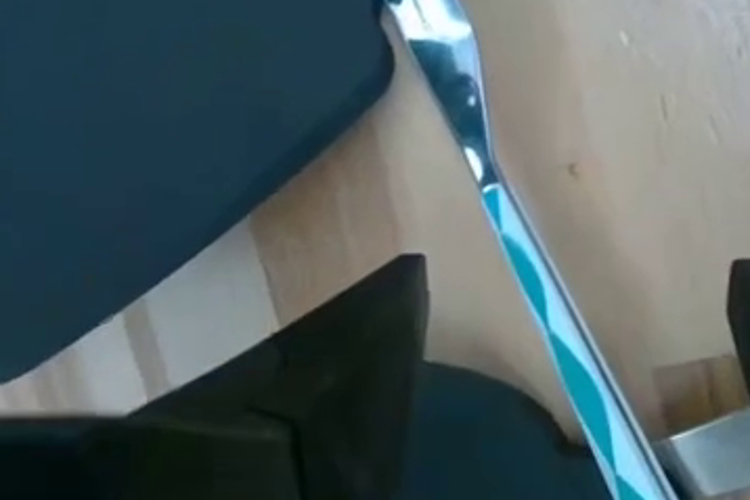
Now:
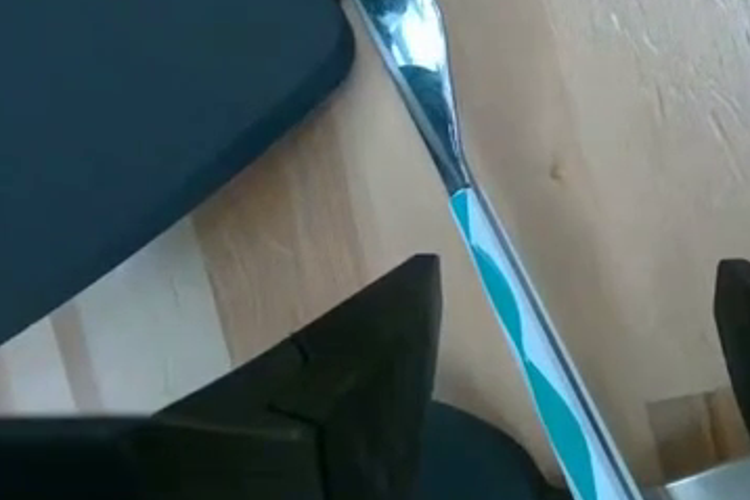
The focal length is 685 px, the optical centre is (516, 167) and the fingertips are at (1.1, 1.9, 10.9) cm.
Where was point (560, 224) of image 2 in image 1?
[578, 214]
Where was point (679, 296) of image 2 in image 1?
[683, 275]
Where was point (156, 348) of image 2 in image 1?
[214, 333]
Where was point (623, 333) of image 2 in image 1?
[634, 309]
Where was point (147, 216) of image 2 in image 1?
[199, 229]
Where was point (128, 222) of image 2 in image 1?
[182, 235]
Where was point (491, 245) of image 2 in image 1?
[518, 234]
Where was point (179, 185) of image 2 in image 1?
[227, 201]
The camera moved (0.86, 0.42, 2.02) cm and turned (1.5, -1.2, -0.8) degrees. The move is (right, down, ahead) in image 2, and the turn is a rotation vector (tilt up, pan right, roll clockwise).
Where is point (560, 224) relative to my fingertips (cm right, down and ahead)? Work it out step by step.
Same point in image 1: (578, 214)
Lens distortion: small
With the camera's turn undone = (578, 214) rotated by (-1.5, 1.2, 0.8) degrees = (592, 233)
Parallax in x = 592 - 560 = 32 px
Pixels from centre = 592 - 516 = 76 px
Depth = (focal length * move right - pixels from centre * move ahead) / parallax = (685 * 0.86 - 76 * 2.02) / 32 = (589.1 - 153.52) / 32 = 435.58 / 32 = 13.6 cm
Right of the camera = (x - centre x) * depth / focal length = (560 - 516) * 13.6 / 685 = 0.9 cm
Down from the camera = (y - centre y) * depth / focal length = (224 - 167) * 13.6 / 685 = 1.1 cm
Offset = (right, down, depth) - fingertips = (0.9, 1.1, 13.6) - (1.1, 1.9, 10.9) = (-0.2, -0.8, 2.7) cm
Is that point where the fingertips would close? no
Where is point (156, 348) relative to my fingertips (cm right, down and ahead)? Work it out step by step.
Same point in image 1: (214, 333)
Lens distortion: small
With the camera's turn undone = (214, 333) rotated by (-1.5, 1.2, 0.8) degrees = (227, 346)
Parallax in x = 227 - 156 = 71 px
Pixels from centre = 227 - 516 = -289 px
Depth = (focal length * move right - pixels from centre * move ahead) / parallax = (685 * 0.86 - (-289) * 2.02) / 71 = (589.1 - (-583.78)) / 71 = 1172.88 / 71 = 16.5 cm
Right of the camera = (x - centre x) * depth / focal length = (156 - 516) * 16.5 / 685 = -8.7 cm
Down from the camera = (y - centre y) * depth / focal length = (348 - 167) * 16.5 / 685 = 4.4 cm
Offset = (right, down, depth) - fingertips = (-8.7, 4.4, 16.5) - (1.1, 1.9, 10.9) = (-9.8, 2.5, 5.6) cm
Is that point where the fingertips would close? no
